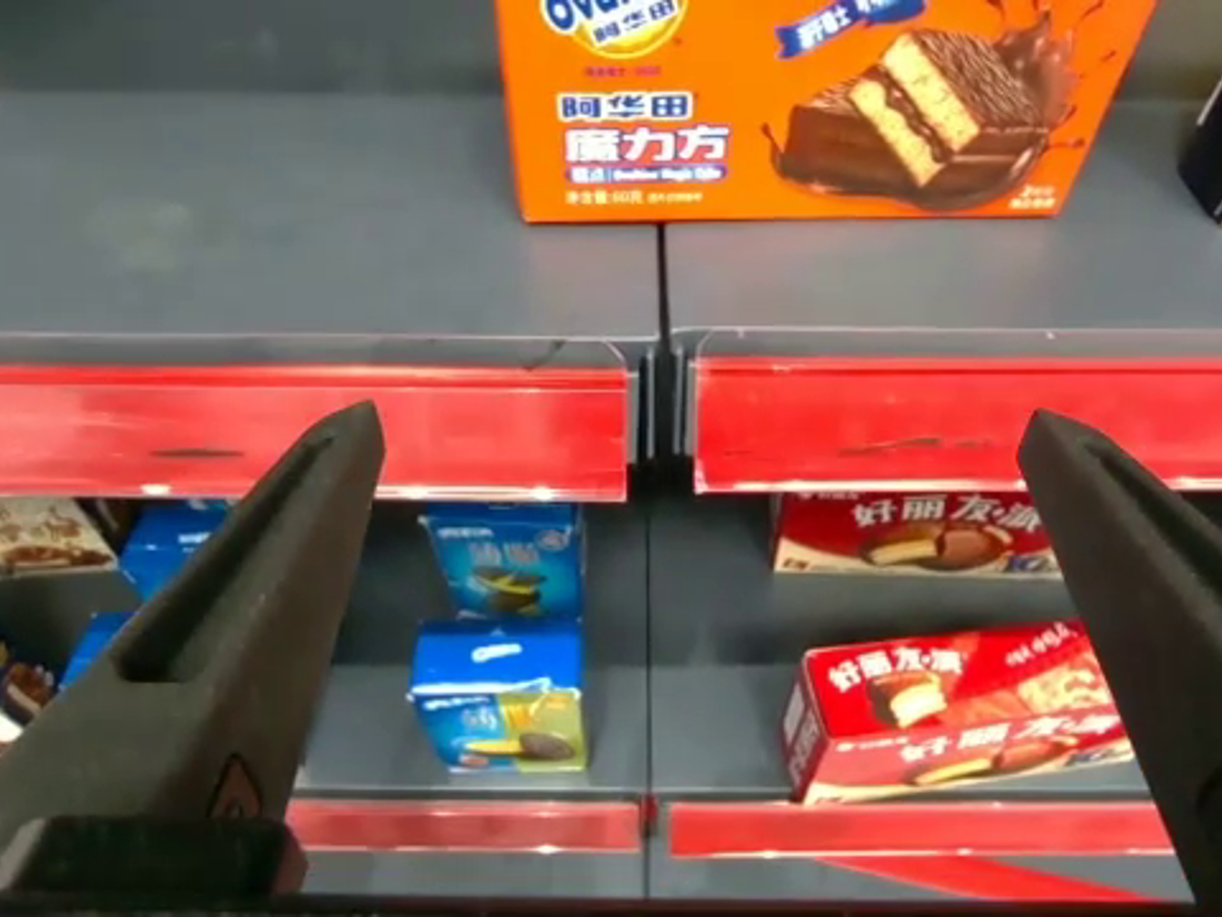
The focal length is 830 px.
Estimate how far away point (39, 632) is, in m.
0.599
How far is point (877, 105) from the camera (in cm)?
24.9
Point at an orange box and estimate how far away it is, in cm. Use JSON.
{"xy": [711, 110], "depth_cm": 24.9}
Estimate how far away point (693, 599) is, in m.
0.653
